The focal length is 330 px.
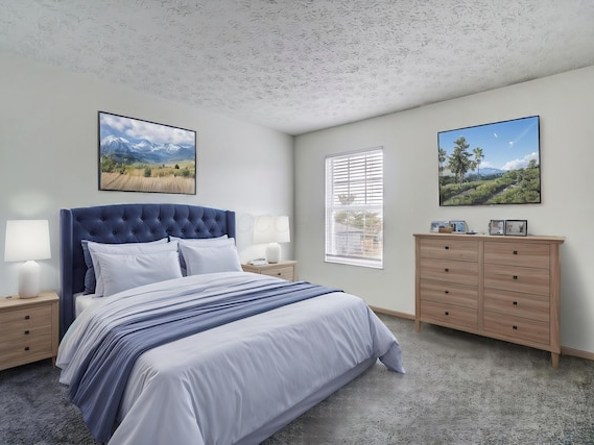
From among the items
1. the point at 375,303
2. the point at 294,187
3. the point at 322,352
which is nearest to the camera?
the point at 322,352

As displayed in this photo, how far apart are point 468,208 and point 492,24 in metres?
1.86

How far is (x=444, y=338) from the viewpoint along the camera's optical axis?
3.33 meters

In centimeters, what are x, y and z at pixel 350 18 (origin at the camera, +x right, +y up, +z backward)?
(35, 135, -216)

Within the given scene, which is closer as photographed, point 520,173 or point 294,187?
point 520,173

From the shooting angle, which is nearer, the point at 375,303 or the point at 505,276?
the point at 505,276

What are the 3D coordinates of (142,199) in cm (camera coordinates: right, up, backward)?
(-166, 25, -356)

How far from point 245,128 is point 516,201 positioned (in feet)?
11.0

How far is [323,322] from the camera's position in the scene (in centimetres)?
220

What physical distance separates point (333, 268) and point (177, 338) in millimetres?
3266

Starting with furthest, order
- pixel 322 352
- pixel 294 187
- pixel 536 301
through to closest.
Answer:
pixel 294 187 → pixel 536 301 → pixel 322 352

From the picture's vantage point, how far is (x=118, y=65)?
2.88m

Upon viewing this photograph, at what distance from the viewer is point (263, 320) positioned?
6.73ft

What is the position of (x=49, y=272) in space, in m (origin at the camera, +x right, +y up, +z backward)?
(-2.21, -0.45, -2.97)

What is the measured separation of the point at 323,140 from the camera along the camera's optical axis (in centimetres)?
487

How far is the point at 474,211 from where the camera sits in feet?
11.4

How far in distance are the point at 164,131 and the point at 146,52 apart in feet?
3.67

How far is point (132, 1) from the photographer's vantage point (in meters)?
2.03

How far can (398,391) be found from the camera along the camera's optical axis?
7.65ft

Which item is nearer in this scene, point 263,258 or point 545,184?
point 545,184

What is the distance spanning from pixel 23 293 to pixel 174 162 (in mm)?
1862

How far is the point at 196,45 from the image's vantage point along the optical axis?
2.53 meters

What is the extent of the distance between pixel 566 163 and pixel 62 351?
4.35 m
